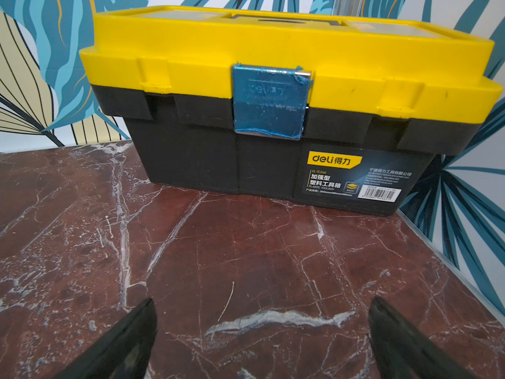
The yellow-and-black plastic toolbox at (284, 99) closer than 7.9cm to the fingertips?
no

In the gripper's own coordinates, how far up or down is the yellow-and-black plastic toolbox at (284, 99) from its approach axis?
up by 6.8cm

